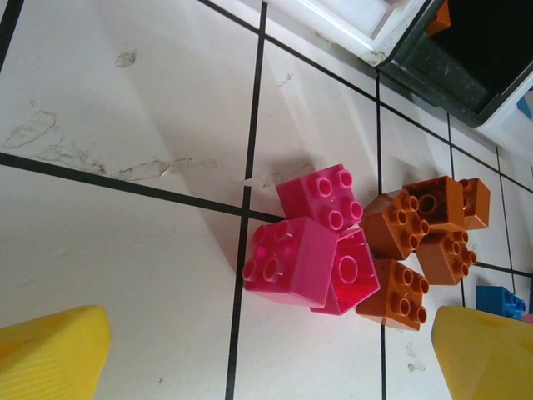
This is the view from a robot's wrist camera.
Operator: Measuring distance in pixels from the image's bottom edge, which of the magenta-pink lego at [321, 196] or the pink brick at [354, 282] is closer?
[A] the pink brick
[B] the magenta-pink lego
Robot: [A]
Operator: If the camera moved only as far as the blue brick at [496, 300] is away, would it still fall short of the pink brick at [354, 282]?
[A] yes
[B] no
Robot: [B]
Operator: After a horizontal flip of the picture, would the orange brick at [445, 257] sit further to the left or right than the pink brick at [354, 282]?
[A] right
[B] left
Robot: [B]
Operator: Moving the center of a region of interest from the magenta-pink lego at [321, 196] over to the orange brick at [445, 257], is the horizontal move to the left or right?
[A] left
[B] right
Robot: [B]
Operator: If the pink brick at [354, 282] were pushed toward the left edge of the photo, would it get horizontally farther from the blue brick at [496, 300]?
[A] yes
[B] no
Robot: [A]
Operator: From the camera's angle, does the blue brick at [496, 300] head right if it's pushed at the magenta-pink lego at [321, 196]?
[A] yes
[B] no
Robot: [B]
